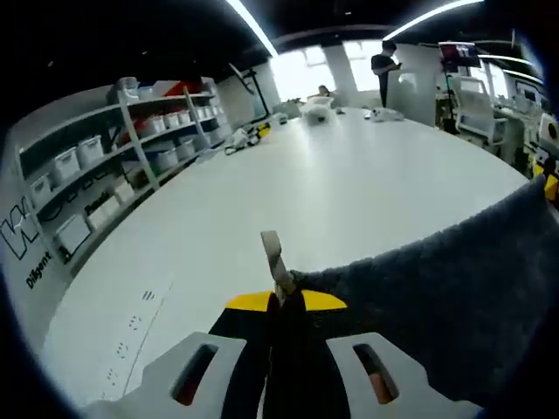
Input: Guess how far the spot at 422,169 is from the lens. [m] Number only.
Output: 0.2
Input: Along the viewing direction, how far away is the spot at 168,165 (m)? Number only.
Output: 2.3
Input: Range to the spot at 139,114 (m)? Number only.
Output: 2.0
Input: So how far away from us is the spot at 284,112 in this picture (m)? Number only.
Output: 2.6
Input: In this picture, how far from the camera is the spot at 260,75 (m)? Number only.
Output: 4.5
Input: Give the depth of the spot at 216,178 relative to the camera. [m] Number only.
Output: 0.5
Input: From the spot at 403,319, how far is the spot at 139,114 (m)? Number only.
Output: 3.4
